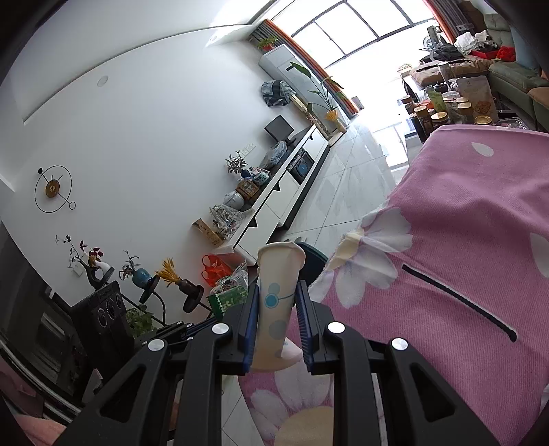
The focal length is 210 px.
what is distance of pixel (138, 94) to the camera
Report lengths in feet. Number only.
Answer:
4.7
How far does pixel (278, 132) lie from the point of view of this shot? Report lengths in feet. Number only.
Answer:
7.9
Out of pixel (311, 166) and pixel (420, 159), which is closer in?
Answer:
pixel (420, 159)
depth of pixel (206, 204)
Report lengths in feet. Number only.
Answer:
6.0
